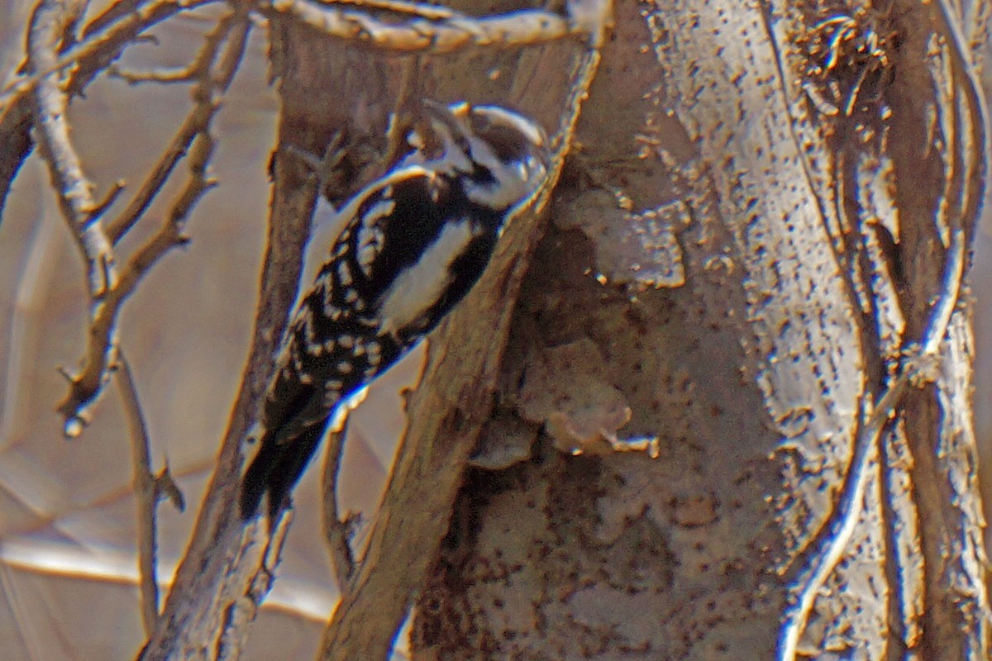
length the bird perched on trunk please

6.1 inches.

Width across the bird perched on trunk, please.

1.6 inches.

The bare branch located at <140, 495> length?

3.3 inches.

